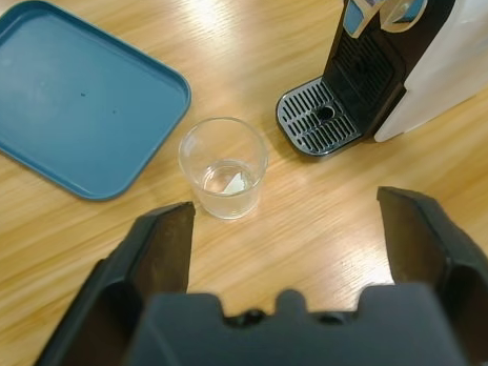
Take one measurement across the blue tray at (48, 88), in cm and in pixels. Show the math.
True span ≈ 17.3 cm
Edges: (23, 162), (100, 29)
Apparent span = √((100 - 23)² + (162 - 29)²) = 154 px
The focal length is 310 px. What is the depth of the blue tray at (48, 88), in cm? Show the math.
Depth = focal length · true span / apparent span = 310 · 17.3 / 154 = 34.8 cm
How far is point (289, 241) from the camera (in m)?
0.330
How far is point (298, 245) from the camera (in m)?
0.330
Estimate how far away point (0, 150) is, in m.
0.314
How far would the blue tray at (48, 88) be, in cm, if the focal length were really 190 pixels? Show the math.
Depth = focal length · true span / apparent span = 190 · 17.3 / 154 = 21.3 cm
